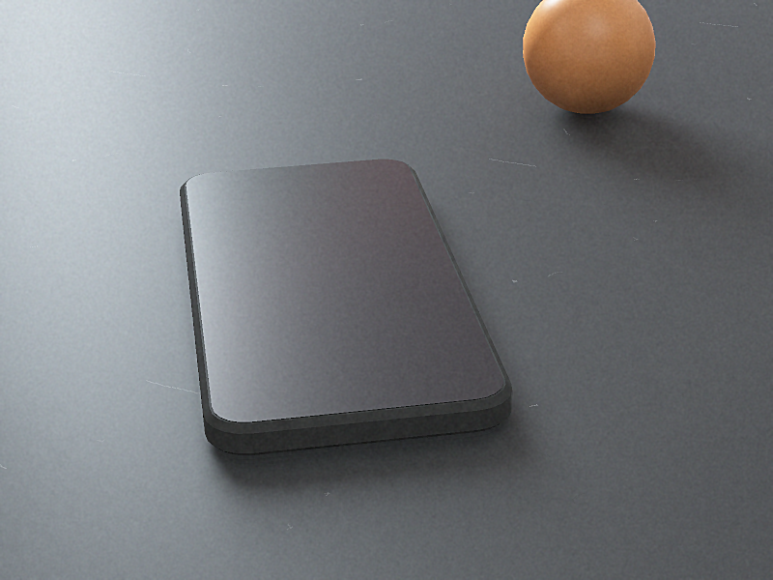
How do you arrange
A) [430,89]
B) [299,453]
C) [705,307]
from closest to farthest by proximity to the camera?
[299,453] → [705,307] → [430,89]

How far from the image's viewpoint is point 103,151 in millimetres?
497

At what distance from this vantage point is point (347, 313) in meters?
0.38

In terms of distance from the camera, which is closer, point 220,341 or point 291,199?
point 220,341

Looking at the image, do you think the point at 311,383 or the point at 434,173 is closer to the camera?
the point at 311,383

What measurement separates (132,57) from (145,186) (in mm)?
121

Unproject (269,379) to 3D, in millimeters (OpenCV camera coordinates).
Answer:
(-26, 20, 352)

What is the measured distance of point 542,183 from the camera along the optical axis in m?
0.47

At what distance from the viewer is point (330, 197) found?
441 mm

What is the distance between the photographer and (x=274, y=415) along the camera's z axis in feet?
1.11

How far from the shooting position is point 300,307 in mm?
383

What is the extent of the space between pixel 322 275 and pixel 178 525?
0.322ft

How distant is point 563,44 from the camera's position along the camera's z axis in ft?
1.61

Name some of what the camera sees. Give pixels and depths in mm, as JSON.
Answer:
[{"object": "phone", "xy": [331, 311], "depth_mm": 381}]

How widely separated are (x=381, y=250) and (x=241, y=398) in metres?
0.08

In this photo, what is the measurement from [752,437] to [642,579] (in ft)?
0.19

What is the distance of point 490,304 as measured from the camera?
400 mm

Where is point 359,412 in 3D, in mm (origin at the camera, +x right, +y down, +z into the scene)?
(-6, 26, 340)
